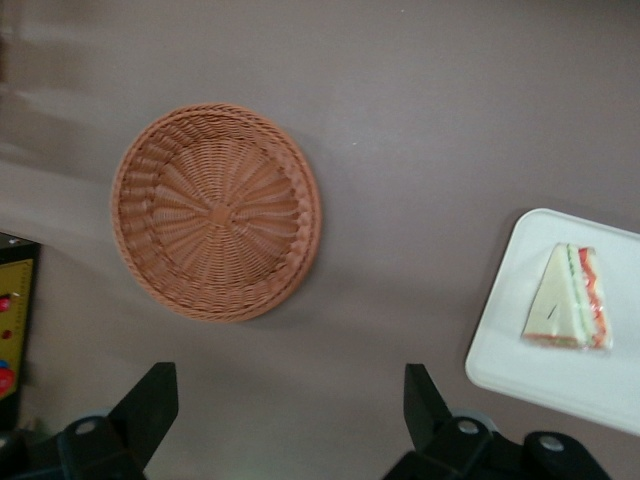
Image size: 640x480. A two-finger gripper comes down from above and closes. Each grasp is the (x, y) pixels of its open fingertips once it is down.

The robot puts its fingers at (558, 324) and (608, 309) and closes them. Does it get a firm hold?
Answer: Yes

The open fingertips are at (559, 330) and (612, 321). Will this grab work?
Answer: Yes

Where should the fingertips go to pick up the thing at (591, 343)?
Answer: [[555, 327], [613, 312]]

